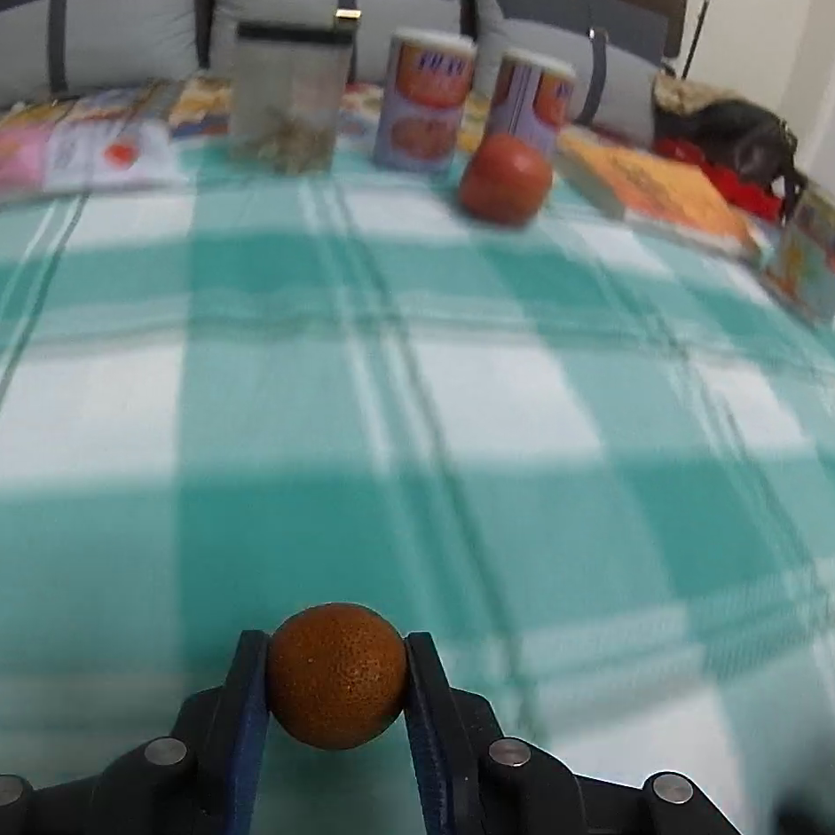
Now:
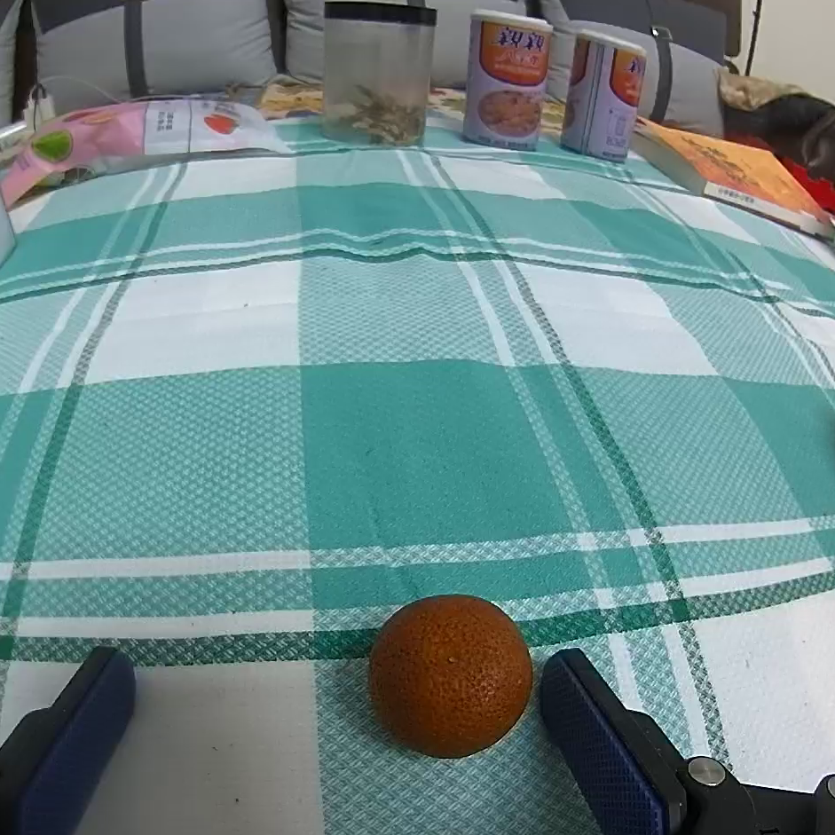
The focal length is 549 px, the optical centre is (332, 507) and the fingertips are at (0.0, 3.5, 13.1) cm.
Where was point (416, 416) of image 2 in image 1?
[285, 531]
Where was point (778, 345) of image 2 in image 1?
[680, 411]
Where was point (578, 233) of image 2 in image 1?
[479, 283]
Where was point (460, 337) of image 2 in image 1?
[339, 429]
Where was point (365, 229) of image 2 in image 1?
[254, 289]
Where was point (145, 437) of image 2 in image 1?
[32, 562]
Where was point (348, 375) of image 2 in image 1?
[221, 489]
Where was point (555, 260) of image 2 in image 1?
[449, 316]
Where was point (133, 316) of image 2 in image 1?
[19, 412]
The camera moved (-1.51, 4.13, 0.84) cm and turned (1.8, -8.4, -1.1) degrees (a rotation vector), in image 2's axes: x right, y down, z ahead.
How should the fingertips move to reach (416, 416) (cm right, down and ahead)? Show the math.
In image 1: (285, 531)
Lens distortion: small
With the camera's turn undone = (285, 531) rotated by (-1.8, 8.4, 1.1) degrees = (365, 548)
Parallax in y = 548 − 416 = 132 px
Pixels from centre = 548 − 507 = 41 px
Depth = (focal length × move down − pixels from centre × move ahead) / parallax = (549 × 4.13 − 41 × 0.84) / 132 = (2267.37 − 34.44) / 132 = 2232.93 / 132 = 16.9 cm
Right of the camera = (x − centre x) × depth / focal length = (416 − 332) × 16.9 / 549 = 2.6 cm
Down from the camera = (y − centre y) × depth / focal length = (416 − 507) × 16.9 / 549 = -2.8 cm
Offset = (right, down, depth) − fingertips = (2.6, -2.8, 16.9) − (0.0, 3.5, 13.1) = (2.6, -6.3, 3.8) cm
Between the fingers? no
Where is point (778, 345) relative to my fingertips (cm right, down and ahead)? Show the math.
In image 1: (680, 411)
Lens distortion: too large to triangulate
Estimated depth ≈ 19.8 cm
Right of the camera ≈ 22.4 cm
Down from the camera ≈ -8.1 cm
Offset = (right, down, depth) − fingertips = (22.4, -8.1, 19.8) − (0.0, 3.5, 13.1) = (22.4, -11.6, 6.7) cm
Between the fingers? no
